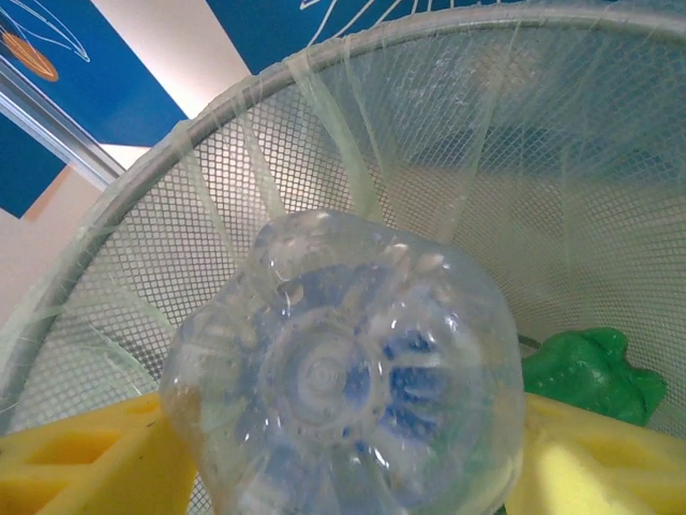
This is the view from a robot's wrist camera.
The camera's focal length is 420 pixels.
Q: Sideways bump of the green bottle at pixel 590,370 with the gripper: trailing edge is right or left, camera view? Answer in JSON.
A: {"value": "left"}
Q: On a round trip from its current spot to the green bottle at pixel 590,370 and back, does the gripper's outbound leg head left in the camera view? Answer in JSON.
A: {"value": "no"}
